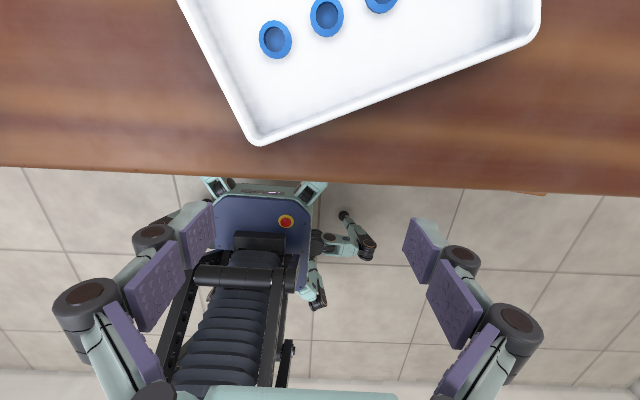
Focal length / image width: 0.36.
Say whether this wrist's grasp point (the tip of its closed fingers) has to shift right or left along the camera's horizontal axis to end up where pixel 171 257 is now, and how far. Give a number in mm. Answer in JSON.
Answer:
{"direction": "left", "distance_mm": 53}

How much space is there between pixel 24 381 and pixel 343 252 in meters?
2.278

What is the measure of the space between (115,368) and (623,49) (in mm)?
272

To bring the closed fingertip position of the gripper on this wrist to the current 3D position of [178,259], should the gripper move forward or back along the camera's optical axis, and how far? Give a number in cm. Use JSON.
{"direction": "back", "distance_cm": 3.6}

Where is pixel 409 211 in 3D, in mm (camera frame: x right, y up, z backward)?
(391, -50, -1087)

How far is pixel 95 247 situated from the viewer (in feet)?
3.863

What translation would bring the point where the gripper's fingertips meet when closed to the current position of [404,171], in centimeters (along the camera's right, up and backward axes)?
(6.5, 3.5, -3.8)

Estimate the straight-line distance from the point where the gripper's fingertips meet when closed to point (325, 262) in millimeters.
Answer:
1117

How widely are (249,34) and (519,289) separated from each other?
1.681 meters

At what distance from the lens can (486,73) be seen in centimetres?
14.9

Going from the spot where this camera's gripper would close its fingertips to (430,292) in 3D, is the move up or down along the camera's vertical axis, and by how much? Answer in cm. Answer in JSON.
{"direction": "down", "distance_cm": 2.7}

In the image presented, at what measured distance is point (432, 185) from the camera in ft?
0.601

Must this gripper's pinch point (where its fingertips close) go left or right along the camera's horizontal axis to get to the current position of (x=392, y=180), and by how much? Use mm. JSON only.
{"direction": "right", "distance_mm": 57}

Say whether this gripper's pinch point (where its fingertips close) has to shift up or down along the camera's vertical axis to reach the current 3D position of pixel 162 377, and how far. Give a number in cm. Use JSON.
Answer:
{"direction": "down", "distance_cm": 3.1}

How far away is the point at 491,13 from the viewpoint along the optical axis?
0.435 ft

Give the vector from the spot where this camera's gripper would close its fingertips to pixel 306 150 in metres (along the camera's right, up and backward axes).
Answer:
(-0.005, 0.048, -0.031)

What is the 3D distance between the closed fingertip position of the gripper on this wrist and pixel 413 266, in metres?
0.057

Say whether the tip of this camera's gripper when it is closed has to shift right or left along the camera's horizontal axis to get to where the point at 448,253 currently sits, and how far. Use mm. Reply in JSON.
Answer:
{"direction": "right", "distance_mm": 60}

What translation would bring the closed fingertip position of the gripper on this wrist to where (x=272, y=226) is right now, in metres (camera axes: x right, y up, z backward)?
(-0.143, -0.068, -0.635)

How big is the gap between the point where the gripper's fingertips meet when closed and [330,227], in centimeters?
99.4
